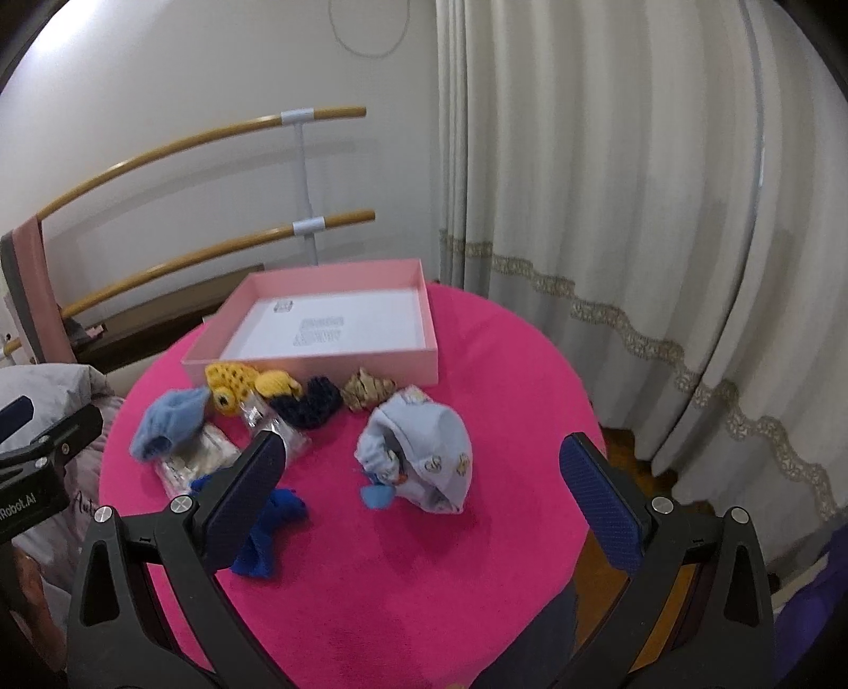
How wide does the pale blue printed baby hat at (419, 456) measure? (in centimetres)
7.6 cm
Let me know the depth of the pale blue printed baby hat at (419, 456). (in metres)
0.179 m
